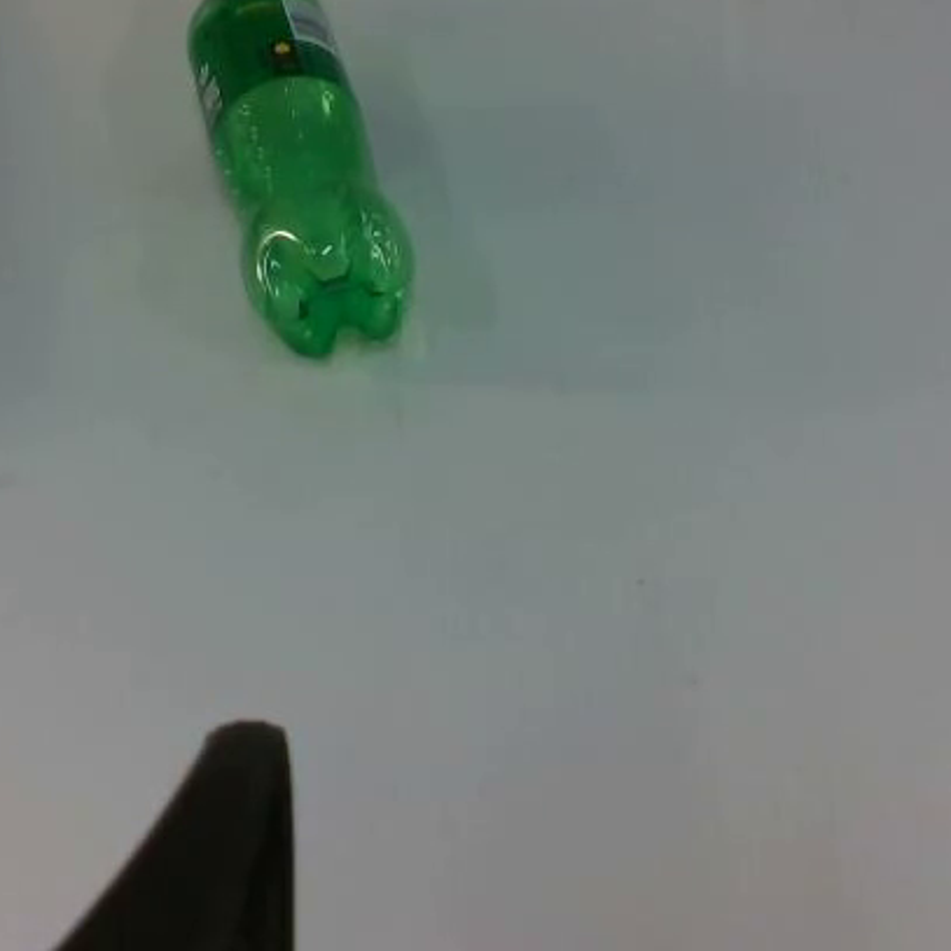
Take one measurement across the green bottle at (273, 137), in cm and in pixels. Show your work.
Physical size ≈ 5.7 cm
Opposite edges: (215, 152), (360, 115)
Apparent size = √((360 - 215)² + (152 - 115)²) = 150 px
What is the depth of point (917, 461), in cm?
47.7
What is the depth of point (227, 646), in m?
0.442
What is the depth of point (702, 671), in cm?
42.9
